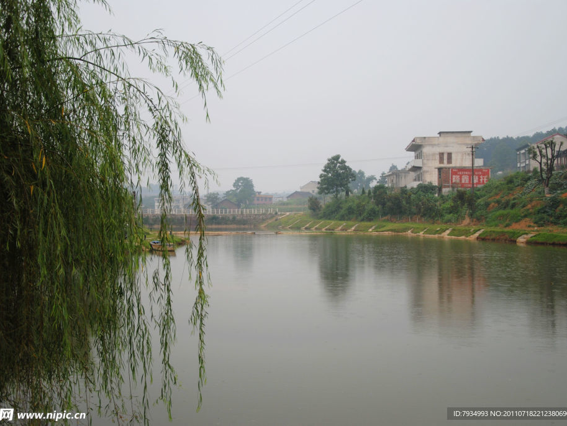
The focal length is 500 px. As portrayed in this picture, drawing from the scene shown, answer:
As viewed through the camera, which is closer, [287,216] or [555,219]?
[555,219]

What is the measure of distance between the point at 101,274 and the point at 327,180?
55.0 meters

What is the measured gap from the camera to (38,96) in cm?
376

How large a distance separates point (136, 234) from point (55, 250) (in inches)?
26.4

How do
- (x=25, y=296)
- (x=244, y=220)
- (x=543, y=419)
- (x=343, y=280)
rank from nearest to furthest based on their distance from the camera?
1. (x=25, y=296)
2. (x=543, y=419)
3. (x=343, y=280)
4. (x=244, y=220)

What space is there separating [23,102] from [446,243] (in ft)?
89.6

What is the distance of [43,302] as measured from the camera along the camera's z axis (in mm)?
3509

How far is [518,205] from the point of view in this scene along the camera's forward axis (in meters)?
31.3

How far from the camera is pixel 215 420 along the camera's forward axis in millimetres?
5539

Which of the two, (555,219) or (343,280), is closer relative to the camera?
(343,280)

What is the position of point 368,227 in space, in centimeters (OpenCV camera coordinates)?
(750, 132, 4430)

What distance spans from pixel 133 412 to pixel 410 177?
170 feet

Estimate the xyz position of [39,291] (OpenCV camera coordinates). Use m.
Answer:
(-1.74, 0.56, 3.52)

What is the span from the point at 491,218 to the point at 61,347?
32.7 metres

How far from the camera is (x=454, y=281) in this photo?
14478 millimetres

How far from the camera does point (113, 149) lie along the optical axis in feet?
12.2

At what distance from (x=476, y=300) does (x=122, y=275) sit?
9654 millimetres

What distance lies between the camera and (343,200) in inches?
2154

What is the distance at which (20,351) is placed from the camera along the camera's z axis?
138 inches

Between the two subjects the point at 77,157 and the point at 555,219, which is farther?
the point at 555,219

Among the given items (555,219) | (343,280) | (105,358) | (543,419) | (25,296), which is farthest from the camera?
(555,219)

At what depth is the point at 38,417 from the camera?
365 centimetres

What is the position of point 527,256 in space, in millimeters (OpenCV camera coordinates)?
(9692, 1727, 20075)
